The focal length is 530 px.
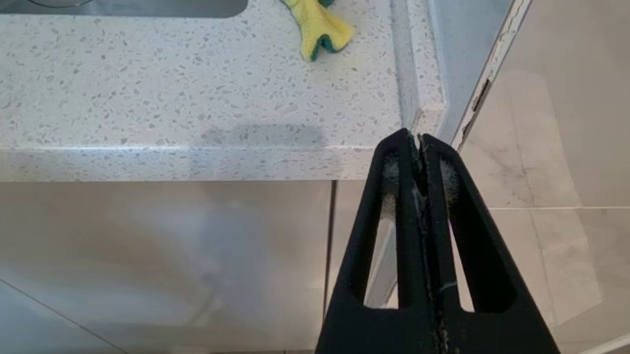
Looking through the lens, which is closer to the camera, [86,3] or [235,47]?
[235,47]

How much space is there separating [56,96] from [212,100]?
0.285ft

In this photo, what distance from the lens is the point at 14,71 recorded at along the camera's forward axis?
0.320m

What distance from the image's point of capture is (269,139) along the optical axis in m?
0.295

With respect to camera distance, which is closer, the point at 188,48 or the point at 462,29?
the point at 462,29

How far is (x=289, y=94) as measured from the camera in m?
0.310

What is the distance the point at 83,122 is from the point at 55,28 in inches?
2.86

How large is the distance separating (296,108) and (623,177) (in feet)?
0.615

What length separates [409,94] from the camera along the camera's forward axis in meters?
0.290

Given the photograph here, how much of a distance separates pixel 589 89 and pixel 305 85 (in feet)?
0.519

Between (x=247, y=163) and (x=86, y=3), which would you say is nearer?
(x=247, y=163)

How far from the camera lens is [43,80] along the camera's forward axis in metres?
0.317

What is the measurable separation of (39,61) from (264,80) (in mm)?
131

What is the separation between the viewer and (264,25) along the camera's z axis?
33.7cm

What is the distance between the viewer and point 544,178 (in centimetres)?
28.1

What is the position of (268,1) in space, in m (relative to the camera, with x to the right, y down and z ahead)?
(-0.029, -0.114, 0.347)

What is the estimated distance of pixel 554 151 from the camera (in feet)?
0.836

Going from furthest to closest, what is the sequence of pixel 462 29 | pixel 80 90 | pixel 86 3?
pixel 86 3, pixel 80 90, pixel 462 29

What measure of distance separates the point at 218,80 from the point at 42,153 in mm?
99

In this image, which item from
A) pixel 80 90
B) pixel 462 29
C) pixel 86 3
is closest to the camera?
pixel 462 29

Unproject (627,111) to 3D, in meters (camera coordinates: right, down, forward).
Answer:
(0.140, -0.029, 0.222)

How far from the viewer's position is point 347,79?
1.033ft

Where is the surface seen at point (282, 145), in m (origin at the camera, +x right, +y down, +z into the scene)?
(-0.017, -0.017, 0.293)
